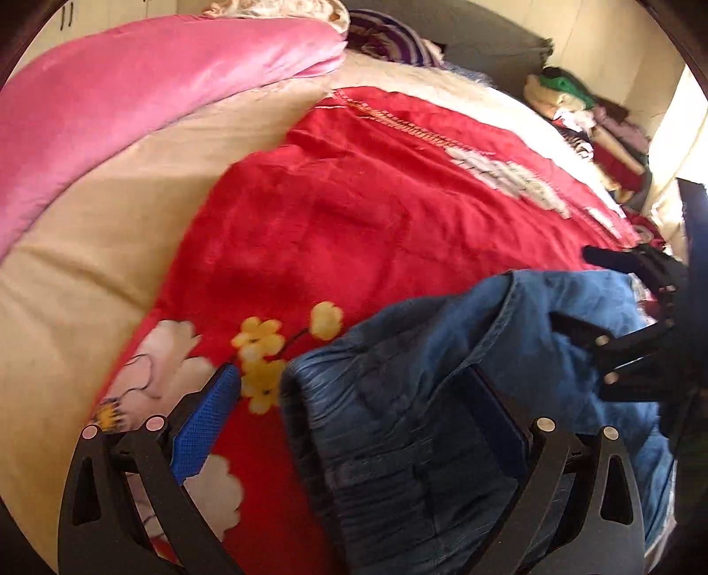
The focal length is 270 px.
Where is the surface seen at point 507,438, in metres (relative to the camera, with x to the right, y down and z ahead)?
(0.048, 0.046, 0.066)

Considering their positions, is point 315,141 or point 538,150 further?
point 538,150

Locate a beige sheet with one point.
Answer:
(89, 274)

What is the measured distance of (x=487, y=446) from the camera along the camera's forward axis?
3.55 inches

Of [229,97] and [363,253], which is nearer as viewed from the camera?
[363,253]

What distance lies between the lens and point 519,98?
3.917ft

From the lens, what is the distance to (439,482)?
83mm

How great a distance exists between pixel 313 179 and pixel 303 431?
134 millimetres

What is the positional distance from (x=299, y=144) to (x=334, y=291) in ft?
0.519

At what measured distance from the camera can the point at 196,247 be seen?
0.129 metres

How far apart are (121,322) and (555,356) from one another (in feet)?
0.807

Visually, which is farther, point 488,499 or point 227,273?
point 227,273

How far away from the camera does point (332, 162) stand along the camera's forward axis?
171 mm

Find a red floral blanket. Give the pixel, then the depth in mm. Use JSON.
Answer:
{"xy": [354, 212], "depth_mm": 152}

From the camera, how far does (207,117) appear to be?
28.1cm

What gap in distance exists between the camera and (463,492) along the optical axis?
0.263ft

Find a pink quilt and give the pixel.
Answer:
(133,102)

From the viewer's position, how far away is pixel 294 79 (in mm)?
427

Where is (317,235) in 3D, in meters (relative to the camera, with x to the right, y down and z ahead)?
(-0.018, -0.030, 0.143)

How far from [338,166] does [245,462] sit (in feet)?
0.573
